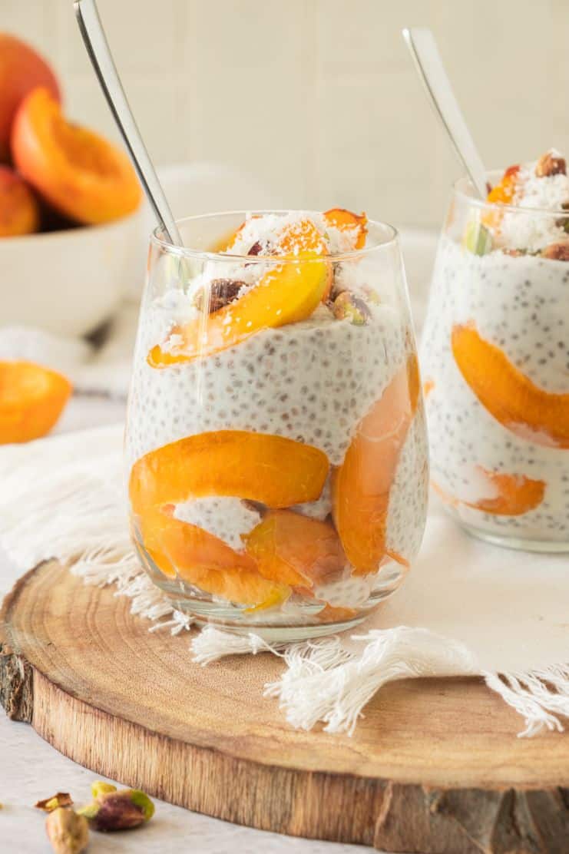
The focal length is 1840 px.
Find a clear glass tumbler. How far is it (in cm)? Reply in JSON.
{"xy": [276, 431], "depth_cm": 44.5}
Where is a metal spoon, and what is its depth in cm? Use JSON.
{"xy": [445, 101], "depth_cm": 52.7}
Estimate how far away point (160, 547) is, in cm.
46.5
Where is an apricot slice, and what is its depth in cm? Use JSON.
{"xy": [373, 471], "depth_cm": 45.5}
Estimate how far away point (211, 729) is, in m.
0.428
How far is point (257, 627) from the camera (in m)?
0.465
